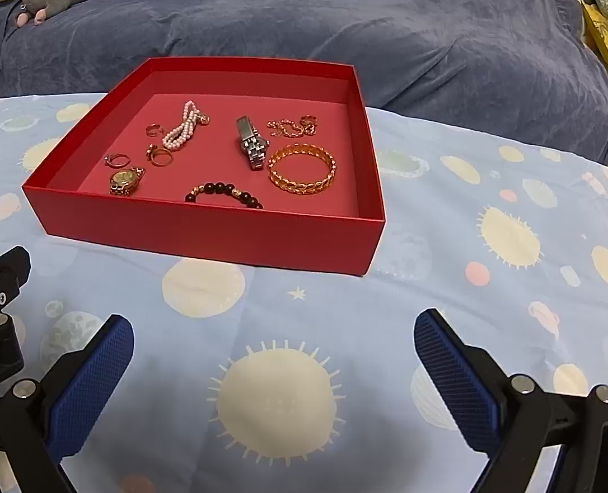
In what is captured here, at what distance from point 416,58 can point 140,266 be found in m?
0.763

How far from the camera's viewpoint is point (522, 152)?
359 mm

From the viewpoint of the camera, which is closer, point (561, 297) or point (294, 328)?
point (294, 328)

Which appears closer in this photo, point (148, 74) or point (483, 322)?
point (483, 322)

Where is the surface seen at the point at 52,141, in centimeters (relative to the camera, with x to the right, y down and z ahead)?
(-27.0, -10.9, 28.7)

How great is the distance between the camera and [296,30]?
683 millimetres

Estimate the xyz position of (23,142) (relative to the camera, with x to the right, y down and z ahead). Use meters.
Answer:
(-0.315, -0.111, 0.281)

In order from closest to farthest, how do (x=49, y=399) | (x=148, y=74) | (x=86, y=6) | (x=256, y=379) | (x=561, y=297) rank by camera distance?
(x=49, y=399) → (x=256, y=379) → (x=561, y=297) → (x=148, y=74) → (x=86, y=6)

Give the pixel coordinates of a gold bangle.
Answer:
(302,169)

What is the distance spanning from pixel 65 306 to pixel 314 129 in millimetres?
266

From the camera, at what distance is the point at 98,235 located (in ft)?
0.670

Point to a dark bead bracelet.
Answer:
(223, 194)

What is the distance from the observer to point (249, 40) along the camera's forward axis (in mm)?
697

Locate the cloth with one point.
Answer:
[523, 298]

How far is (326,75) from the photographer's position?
34.3 centimetres

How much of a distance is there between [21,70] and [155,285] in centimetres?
110.4

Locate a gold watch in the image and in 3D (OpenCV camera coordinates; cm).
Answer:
(125, 180), at (-13.8, -4.9, 23.8)

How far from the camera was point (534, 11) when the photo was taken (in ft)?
2.721

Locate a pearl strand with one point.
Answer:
[181,130]

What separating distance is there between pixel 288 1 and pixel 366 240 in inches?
33.21

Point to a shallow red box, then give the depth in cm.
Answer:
[215,236], 19.7 cm

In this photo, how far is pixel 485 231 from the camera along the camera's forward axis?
0.260 metres

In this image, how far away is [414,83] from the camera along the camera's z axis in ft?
2.381
